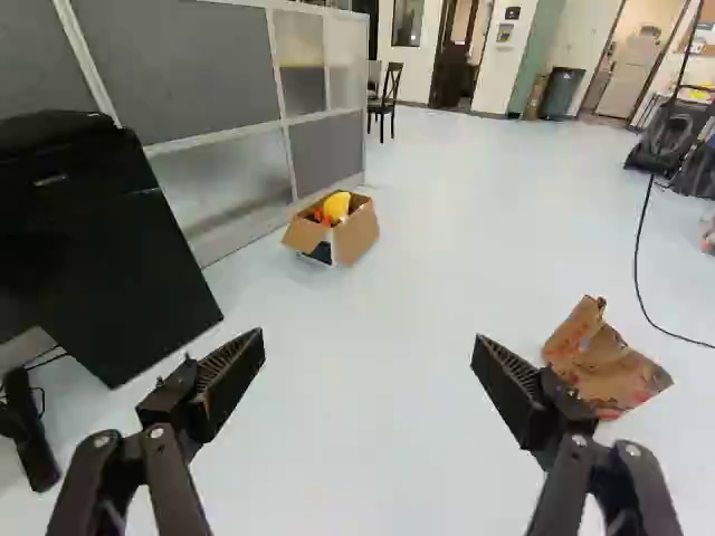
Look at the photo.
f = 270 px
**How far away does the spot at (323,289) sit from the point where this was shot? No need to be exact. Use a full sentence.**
The z-distance from the camera to the spot at (323,289) is 1.5 m.

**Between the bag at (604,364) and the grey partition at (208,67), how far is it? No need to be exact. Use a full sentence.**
From the grey partition at (208,67) to the bag at (604,364) it is 2.0 m.

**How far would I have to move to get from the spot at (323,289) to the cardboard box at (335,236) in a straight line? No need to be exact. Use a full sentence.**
From the spot at (323,289) to the cardboard box at (335,236) it is 0.3 m.

